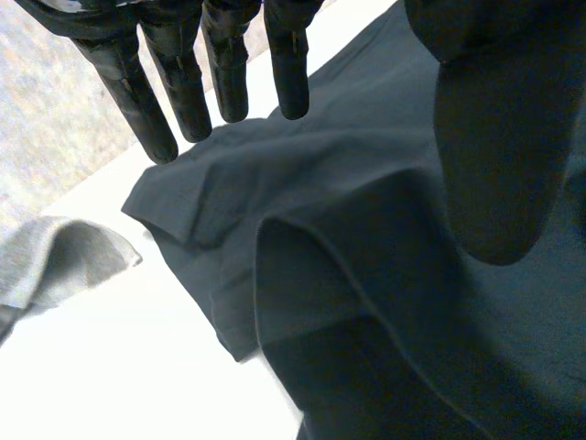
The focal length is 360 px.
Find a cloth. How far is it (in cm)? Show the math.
Location: (56, 257)
Opposite edges: (26, 223), (69, 297)
Apparent size = sqrt((69 - 26)**2 + (297 - 223)**2) = 86 px
Physical size ~ 8.5 cm
Depth = focal length * physical size / apparent size = 360 * 8.5 / 86 = 35.6 cm
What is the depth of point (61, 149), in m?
0.62
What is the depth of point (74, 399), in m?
0.27
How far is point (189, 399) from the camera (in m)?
0.24
